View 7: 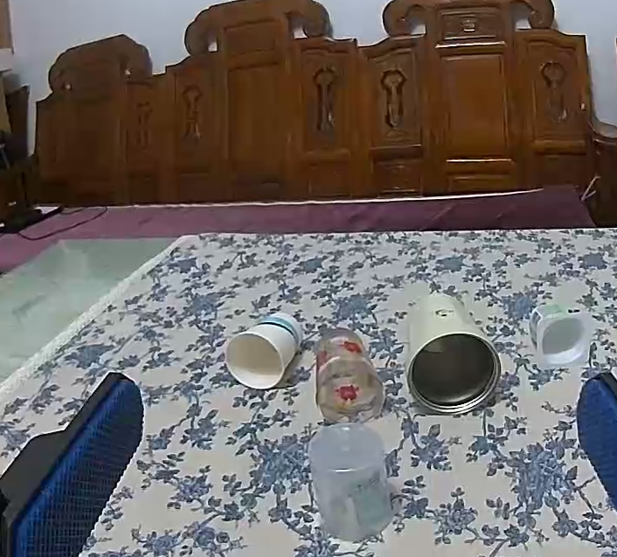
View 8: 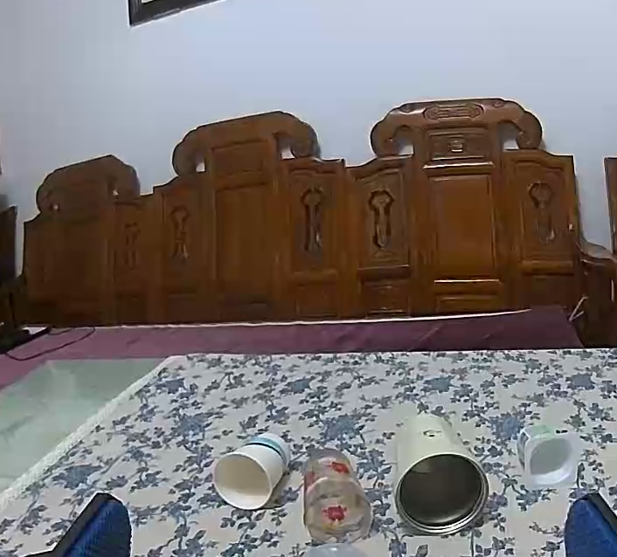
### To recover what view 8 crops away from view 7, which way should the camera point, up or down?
down

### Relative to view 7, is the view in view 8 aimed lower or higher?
higher

